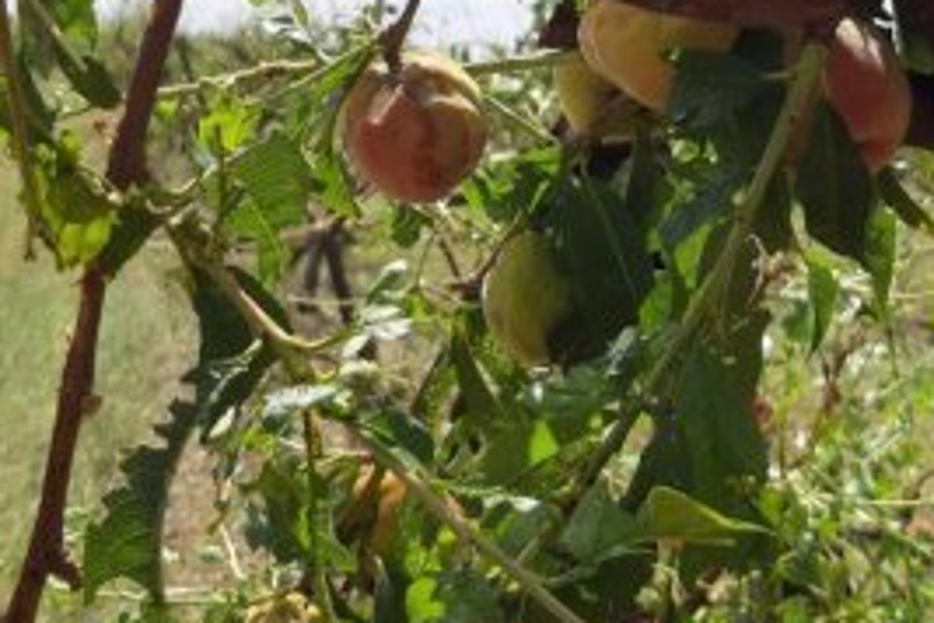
Relative to the camera, the green leaf at (159, 460) sits at a depth of 79.5cm.
